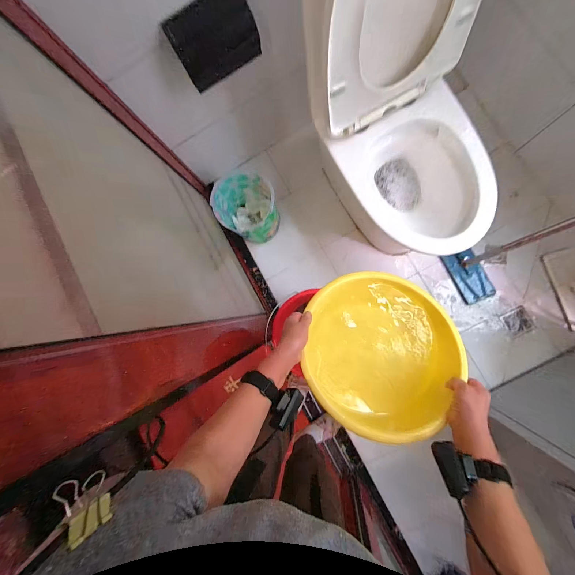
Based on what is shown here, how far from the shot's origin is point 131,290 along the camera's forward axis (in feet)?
1.322

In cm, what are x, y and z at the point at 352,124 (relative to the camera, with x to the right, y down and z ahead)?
(18.6, -47.1, 75.9)

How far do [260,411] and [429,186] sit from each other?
86.1 centimetres

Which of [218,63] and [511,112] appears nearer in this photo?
[218,63]

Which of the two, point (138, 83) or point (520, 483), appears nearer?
point (138, 83)

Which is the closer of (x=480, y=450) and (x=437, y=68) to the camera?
(x=480, y=450)

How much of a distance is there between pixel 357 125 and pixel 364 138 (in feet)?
0.191

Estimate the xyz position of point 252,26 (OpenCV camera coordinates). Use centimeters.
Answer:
(-8.7, -65.7, 66.1)

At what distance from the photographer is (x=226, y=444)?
1.180 feet

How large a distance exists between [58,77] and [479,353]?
153.2 cm

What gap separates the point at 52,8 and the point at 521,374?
1820 mm

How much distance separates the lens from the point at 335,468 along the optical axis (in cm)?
105.8

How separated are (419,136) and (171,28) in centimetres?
71.5

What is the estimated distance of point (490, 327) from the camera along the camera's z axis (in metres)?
1.082

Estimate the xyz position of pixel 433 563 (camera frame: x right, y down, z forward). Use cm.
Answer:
(55.6, 105.1, 100.2)

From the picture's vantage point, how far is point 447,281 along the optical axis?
3.642ft

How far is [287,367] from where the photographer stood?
47.7cm

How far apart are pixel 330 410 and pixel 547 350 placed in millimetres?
1105

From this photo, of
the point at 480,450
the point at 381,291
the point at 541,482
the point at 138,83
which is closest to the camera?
the point at 480,450

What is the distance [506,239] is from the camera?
1204 mm

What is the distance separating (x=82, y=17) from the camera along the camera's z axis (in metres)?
0.614

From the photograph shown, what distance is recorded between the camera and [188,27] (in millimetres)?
613

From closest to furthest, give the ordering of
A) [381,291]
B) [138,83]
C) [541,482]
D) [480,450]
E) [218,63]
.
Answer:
[480,450] → [381,291] → [218,63] → [138,83] → [541,482]
